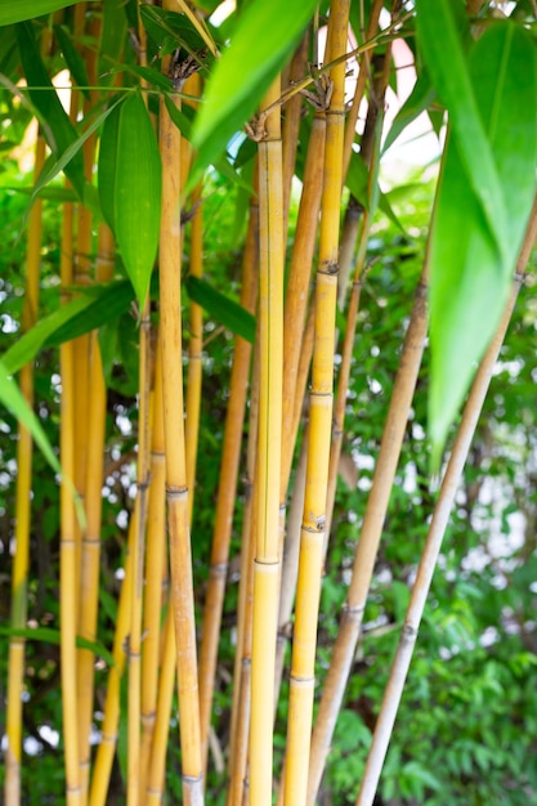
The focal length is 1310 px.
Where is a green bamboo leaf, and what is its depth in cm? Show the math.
Location: (137, 193)
Endpoints: (137, 93), (142, 307)
Apparent size = √((142 − 137)² + (307 − 93)²) = 214 px
True size ≈ 20.8 cm
Depth = focal length × true size / apparent size = 1310 × 20.8 / 214 = 127.3 cm
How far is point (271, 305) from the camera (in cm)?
125.2
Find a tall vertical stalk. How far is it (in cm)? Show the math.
Location: (175, 468)
Endpoints: (165, 107), (191, 802)
Apparent size = √((191 − 165)² + (802 − 107)²) = 695 px
True size ≈ 73.1 cm
Depth = focal length × true size / apparent size = 1310 × 73.1 / 695 = 137.8 cm
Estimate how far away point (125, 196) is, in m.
1.27
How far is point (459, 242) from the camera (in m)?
0.96
